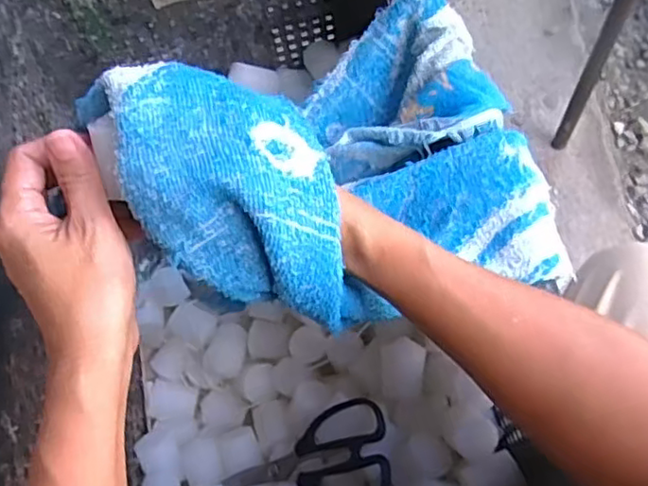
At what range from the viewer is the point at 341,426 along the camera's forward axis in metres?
0.55

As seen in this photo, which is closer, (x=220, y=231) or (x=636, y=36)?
(x=220, y=231)

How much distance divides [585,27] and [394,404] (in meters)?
0.96

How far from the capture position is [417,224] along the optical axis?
1.344 ft

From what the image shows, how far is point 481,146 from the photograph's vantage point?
0.41 meters

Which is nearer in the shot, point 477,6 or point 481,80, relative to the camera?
point 481,80

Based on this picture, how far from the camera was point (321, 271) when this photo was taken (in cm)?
32.5

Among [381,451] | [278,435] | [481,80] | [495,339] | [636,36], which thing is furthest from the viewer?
[636,36]

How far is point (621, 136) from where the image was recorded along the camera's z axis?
112.6 centimetres

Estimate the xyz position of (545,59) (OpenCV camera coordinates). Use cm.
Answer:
(42.2, -35.0, 119.1)

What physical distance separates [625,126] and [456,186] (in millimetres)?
874

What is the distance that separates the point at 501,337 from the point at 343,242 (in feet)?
0.30

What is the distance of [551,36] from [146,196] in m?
1.11

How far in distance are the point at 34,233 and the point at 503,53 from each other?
109.1 cm

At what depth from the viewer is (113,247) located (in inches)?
12.70

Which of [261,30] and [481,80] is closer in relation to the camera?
[481,80]

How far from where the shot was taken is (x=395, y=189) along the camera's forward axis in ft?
1.35

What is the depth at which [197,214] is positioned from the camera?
31.1 centimetres

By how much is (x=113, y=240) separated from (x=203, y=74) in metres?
0.10

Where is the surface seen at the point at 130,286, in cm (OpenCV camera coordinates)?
(-9.8, 2.2, 32.5)

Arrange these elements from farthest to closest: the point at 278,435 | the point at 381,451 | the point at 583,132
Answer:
the point at 583,132
the point at 278,435
the point at 381,451

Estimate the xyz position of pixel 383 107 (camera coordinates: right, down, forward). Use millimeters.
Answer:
(48, -109, 506)

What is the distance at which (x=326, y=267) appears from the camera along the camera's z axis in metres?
0.33
